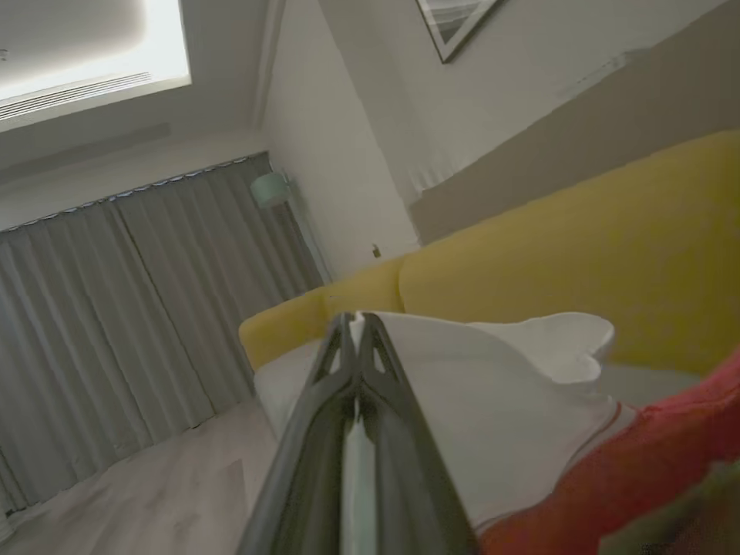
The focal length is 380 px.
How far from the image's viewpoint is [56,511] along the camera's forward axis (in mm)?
2166

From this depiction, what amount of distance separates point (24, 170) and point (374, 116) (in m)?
2.641

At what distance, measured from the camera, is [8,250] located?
2703 millimetres

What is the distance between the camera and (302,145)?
2665 mm

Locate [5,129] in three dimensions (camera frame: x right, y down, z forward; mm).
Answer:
(-2217, -905, 2149)

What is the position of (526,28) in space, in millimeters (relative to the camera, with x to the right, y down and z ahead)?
(524, -835, 1291)

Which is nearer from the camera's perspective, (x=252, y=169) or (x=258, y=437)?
(x=258, y=437)

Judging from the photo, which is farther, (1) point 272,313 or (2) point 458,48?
(1) point 272,313

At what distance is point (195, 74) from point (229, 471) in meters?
2.494

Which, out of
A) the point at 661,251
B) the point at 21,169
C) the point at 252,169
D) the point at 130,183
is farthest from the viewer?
the point at 252,169

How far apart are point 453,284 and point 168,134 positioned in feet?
9.454

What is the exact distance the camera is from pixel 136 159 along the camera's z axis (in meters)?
3.059

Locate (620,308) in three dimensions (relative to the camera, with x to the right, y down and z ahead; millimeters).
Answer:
(470, 59, 715)

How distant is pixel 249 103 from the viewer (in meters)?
3.110

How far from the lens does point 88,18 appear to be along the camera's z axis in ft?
6.412

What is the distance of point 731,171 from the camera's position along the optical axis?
0.558 metres

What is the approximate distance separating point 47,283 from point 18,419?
104.0 cm

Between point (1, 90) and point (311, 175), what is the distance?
1.923 meters

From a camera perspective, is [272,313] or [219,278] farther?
[219,278]

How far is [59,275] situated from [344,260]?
7.350 ft

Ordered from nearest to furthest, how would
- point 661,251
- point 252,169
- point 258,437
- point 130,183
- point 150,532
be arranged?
point 661,251
point 150,532
point 258,437
point 130,183
point 252,169

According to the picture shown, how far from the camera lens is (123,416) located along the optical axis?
2.834m

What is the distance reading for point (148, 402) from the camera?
2.893m
